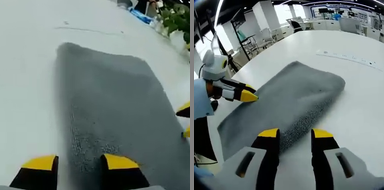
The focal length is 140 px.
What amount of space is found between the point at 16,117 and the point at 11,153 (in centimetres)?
4.0

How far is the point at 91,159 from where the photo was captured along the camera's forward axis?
12.1 centimetres

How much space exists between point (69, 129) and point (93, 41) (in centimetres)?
23.4

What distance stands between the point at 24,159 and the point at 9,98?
2.88 inches

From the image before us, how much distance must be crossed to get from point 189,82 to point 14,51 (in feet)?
1.758

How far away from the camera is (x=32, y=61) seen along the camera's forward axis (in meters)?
0.192

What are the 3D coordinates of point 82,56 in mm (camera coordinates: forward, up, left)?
(212, 59, 20)

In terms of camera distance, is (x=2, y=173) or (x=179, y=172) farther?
(x=179, y=172)

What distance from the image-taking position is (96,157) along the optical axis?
0.123 metres

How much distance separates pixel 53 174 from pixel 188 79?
0.545m

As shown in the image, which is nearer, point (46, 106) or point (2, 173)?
point (2, 173)

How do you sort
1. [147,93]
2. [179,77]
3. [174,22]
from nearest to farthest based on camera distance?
[147,93] < [179,77] < [174,22]

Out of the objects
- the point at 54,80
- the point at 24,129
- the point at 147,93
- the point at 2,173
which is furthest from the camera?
the point at 147,93

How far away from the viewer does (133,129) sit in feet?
0.525

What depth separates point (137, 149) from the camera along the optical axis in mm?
143

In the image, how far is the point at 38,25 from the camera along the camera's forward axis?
269 mm

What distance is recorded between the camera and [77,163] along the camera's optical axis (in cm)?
11.5

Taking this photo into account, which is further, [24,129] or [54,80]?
[54,80]

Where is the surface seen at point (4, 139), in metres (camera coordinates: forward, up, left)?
(0.111, -0.044, 0.087)

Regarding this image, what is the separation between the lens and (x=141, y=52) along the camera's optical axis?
384mm

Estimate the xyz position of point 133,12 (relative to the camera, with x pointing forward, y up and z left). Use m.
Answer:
(0.866, 0.591, -0.290)

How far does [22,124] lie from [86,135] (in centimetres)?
6.7

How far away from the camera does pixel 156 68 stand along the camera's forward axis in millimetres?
357
